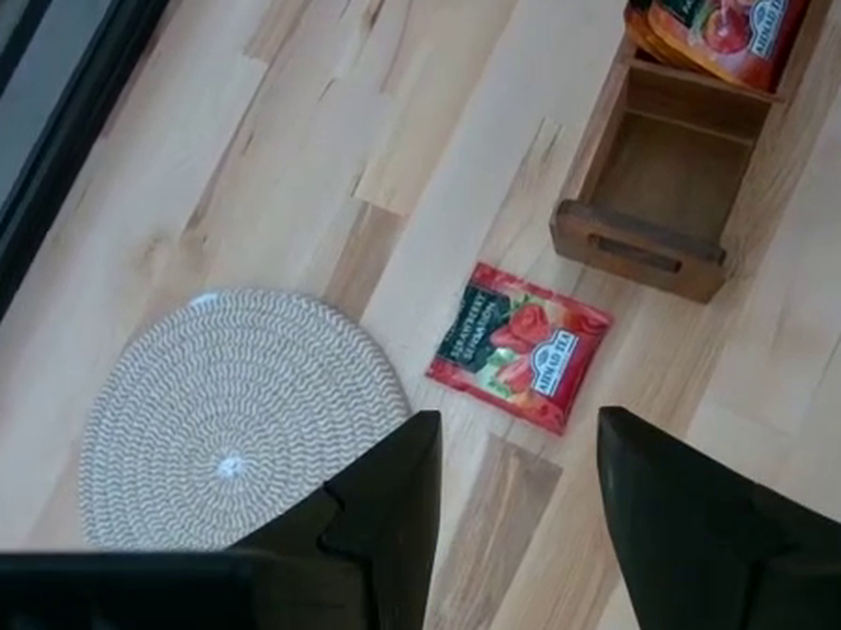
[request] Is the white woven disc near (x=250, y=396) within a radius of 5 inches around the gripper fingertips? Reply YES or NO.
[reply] NO.
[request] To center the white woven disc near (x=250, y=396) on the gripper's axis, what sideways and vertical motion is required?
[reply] It's 128 millimeters to the left and 88 millimeters down in the gripper's frame.
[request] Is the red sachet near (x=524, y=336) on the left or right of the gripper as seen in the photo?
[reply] Pretty sure it's right.
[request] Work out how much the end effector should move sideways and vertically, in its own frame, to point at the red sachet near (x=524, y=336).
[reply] In gripper coordinates, pointing the fingers straight at the red sachet near (x=524, y=336) calls for a shift of 18 millimeters to the right and 49 millimeters down.
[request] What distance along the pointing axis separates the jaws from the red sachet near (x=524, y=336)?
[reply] About 189 millimeters, forward only.
